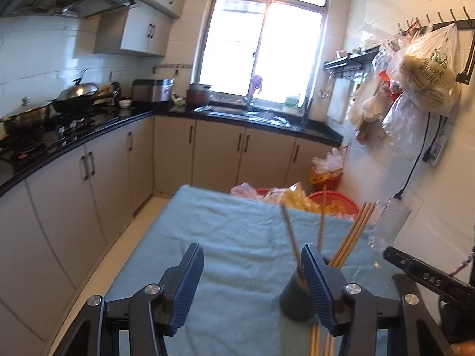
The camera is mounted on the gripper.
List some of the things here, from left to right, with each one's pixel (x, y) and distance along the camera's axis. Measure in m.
1. silver rice cooker: [148, 91], 1.311 m
2. white plastic bag: [244, 190], 1.017 m
3. stainless steel sink: [266, 117], 1.568 m
4. white plastic bag: [333, 162], 1.272 m
5. white plastic bag: [376, 107], 0.834 m
6. white plastic bag: [388, 49], 0.589 m
7. clear plastic container: [395, 213], 0.483 m
8. white plastic bag: [405, 123], 0.613 m

